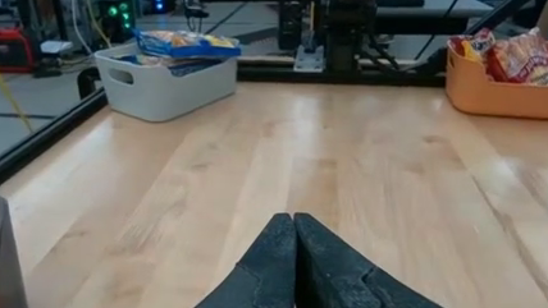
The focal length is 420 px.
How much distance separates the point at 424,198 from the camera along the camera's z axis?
402mm

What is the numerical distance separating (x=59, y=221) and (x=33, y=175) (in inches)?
4.18

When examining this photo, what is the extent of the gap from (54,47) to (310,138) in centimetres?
392.1

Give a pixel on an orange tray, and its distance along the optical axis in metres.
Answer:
(523, 99), 0.563 metres

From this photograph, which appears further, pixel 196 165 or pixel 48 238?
pixel 196 165

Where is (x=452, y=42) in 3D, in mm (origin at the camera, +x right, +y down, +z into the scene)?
(255, -159, 606)

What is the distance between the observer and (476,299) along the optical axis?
28.6 centimetres

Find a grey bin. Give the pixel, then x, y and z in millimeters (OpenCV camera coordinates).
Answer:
[165,88], at (-145, -87, 552)

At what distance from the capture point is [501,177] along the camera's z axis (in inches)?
17.23

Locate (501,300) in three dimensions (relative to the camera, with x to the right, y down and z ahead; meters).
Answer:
(0.155, 0.101, 0.285)

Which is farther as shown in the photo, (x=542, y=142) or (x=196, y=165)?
(x=542, y=142)

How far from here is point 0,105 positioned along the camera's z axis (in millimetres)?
2978

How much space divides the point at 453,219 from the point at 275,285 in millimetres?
346

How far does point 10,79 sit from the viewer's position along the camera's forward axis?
3.52m

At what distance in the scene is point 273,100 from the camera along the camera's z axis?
0.65 meters

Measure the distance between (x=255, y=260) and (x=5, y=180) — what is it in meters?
0.45

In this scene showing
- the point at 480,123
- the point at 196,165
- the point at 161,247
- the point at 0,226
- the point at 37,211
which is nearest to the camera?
the point at 0,226

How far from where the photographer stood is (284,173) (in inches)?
17.56

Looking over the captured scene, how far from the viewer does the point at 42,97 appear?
3.13 metres
